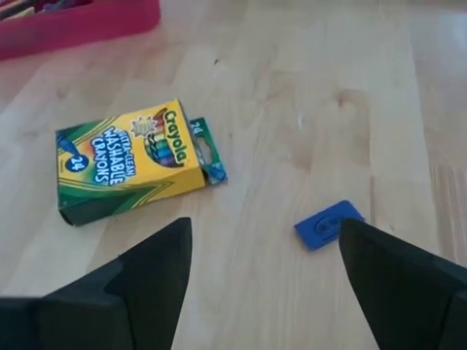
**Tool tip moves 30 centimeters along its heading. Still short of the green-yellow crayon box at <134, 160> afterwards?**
No.

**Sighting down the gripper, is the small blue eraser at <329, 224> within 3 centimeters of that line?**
No.

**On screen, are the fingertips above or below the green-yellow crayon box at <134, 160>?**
Below.

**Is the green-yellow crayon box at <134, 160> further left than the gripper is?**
Yes.

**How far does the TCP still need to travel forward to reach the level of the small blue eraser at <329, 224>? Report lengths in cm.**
About 10 centimeters.

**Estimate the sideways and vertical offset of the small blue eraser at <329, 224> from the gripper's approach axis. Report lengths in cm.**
Right 5 centimeters; down 5 centimeters.

